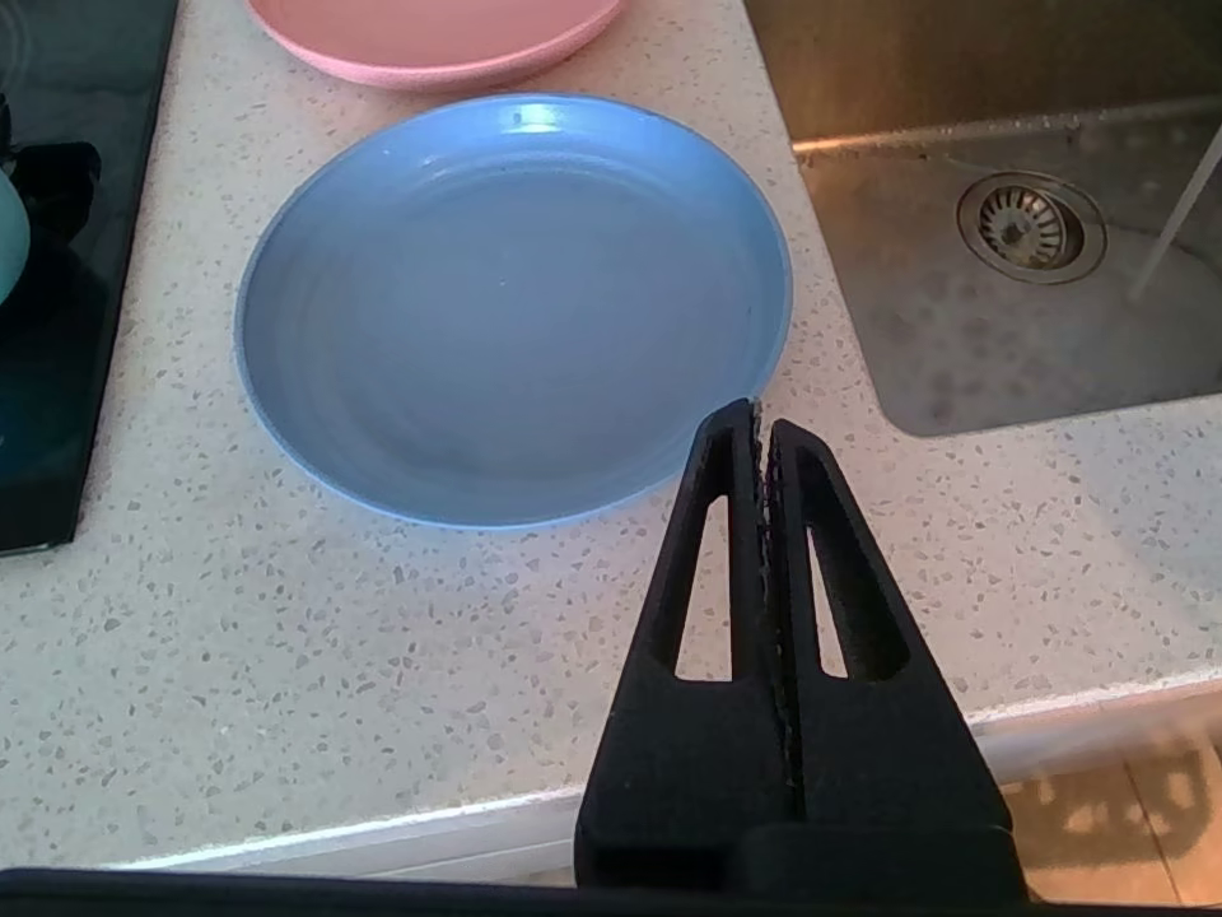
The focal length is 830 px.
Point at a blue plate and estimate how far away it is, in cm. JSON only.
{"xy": [516, 297], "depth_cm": 32.0}
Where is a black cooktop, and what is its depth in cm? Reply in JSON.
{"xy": [46, 65], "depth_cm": 37.4}
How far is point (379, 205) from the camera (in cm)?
33.4
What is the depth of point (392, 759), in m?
0.244
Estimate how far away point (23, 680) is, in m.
0.251
